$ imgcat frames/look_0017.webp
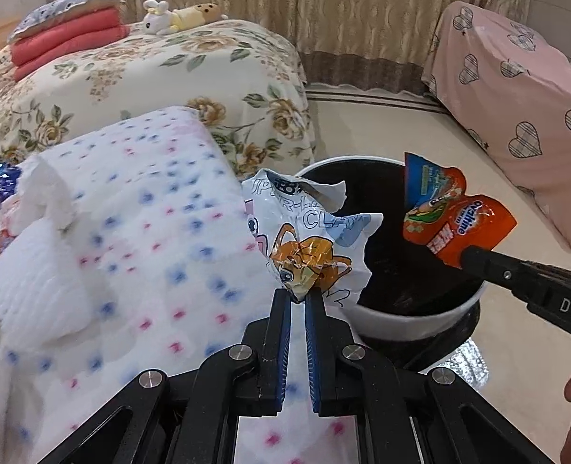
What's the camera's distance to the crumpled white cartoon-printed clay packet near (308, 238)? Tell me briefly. Looks like 11.5 cm.
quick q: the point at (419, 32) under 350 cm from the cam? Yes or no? Yes
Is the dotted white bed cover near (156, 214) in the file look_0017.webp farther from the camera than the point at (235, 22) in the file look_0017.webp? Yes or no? No
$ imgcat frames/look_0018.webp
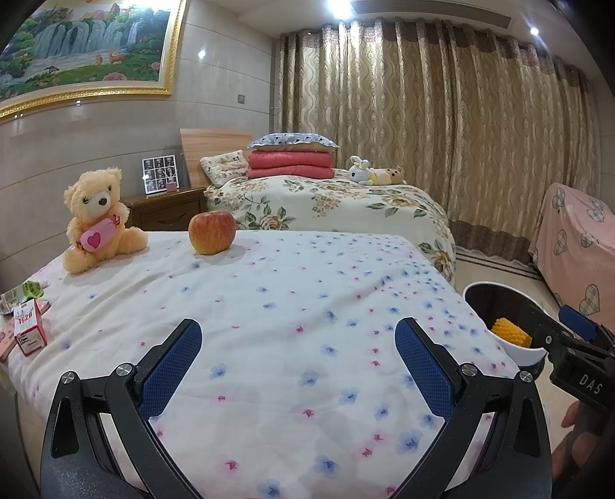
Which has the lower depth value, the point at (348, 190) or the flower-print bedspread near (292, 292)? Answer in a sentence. I'd say the flower-print bedspread near (292, 292).
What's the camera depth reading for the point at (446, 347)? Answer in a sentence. The point at (446, 347) sits about 19.4 cm away.
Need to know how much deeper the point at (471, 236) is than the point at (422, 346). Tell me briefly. Roughly 158.2 cm.
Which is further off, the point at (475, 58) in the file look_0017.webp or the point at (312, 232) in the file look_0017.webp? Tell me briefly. the point at (475, 58) in the file look_0017.webp
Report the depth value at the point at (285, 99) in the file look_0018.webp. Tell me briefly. 212.1 cm or so.
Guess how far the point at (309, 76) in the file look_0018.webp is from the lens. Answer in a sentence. The depth is 191.3 cm.
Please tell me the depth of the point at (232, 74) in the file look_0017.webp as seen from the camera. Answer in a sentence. It's 72.8 cm away.
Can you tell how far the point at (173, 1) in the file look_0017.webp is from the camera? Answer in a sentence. I'd estimate 134.0 cm.
